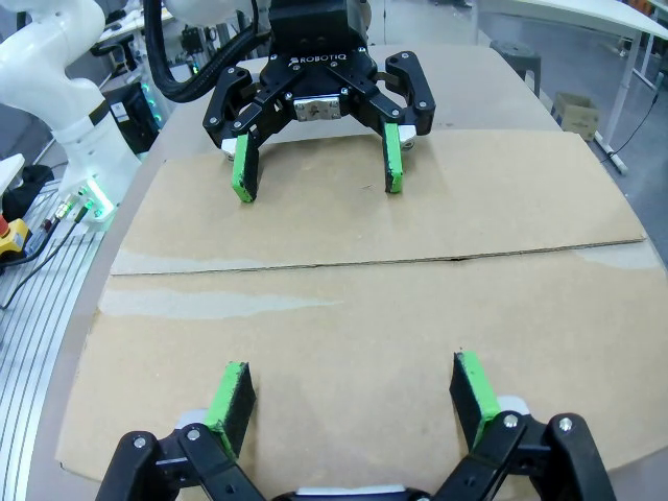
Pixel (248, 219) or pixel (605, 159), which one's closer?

Pretty sure it's pixel (248, 219).

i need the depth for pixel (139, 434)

Close to 0.09 m.

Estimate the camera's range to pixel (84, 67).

Maybe 2.33 m.

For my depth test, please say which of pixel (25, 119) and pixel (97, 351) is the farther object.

Farther: pixel (25, 119)

